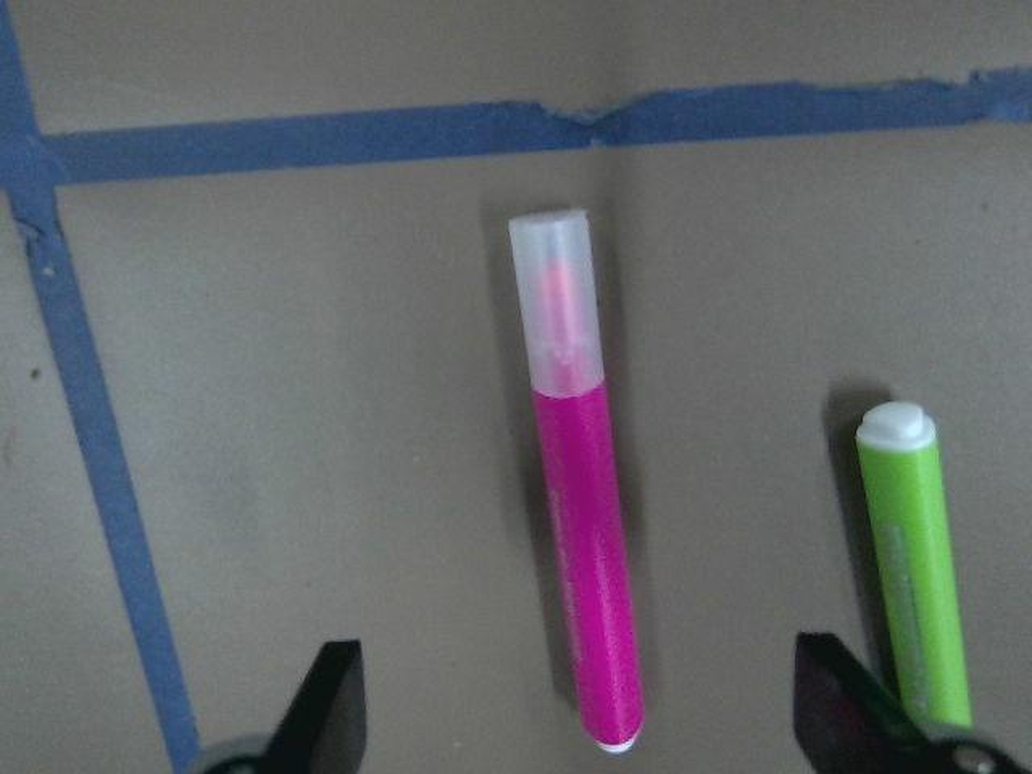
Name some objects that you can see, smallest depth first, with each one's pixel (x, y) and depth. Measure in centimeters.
1. blue tape: [786, 108]; 14.4 cm
2. pink marker: [552, 252]; 14.8 cm
3. green marker: [897, 444]; 15.5 cm
4. blue tape: [31, 194]; 15.6 cm

